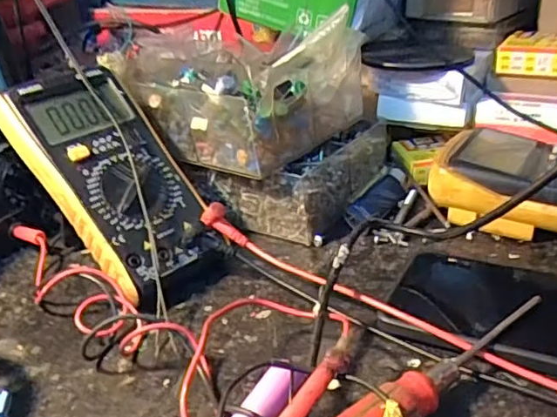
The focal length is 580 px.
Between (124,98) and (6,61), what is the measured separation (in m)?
0.100

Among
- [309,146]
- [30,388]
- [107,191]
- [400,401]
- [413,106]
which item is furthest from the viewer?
[413,106]

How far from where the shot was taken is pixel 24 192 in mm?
449

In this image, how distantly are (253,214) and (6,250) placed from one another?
19.4cm

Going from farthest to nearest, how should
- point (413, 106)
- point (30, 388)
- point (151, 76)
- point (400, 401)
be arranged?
point (151, 76) > point (413, 106) > point (30, 388) > point (400, 401)

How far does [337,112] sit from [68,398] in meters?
0.272

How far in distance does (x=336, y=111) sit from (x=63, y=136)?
0.195 meters

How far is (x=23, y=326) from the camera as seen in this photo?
0.376 m

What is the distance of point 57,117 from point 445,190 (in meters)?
0.267

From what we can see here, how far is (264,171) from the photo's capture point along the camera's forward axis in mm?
394

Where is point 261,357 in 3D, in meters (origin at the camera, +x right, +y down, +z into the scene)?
(-0.009, 0.082, 0.316)

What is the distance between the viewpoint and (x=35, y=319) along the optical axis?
0.381 meters

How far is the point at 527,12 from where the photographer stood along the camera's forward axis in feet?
1.684

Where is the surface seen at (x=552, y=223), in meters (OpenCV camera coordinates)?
(0.175, 0.010, 0.363)

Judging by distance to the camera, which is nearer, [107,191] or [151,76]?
[107,191]

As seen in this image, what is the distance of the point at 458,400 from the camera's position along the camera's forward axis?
10.58 inches

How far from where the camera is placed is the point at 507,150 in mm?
449

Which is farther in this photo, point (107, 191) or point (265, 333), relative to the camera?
point (107, 191)

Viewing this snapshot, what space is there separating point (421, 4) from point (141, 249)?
12.56 inches

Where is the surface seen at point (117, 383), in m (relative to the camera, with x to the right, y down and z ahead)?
(-0.087, 0.095, 0.313)

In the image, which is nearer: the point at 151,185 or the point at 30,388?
the point at 30,388

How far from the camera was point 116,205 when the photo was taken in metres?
0.378

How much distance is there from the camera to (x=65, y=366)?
333 millimetres
